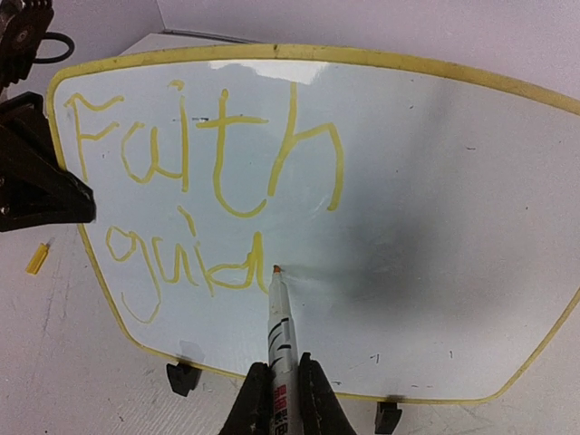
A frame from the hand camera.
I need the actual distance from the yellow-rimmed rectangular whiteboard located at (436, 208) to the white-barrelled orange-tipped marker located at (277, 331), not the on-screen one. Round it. 8 cm
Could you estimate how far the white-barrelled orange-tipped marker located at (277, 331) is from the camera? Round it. 11 cm
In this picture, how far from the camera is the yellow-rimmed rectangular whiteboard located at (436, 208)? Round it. 12 cm
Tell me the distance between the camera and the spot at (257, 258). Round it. 15 cm
